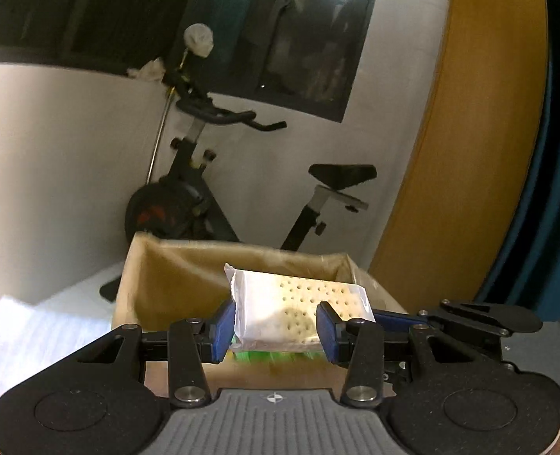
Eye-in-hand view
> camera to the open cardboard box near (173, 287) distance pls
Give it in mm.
around 348 mm
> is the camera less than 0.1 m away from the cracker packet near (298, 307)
no
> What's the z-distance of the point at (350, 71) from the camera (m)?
around 1.146 m
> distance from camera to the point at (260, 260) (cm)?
around 38.9 cm
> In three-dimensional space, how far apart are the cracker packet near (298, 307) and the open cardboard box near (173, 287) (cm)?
around 24.1 cm
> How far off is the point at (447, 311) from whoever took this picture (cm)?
around 19.6 cm
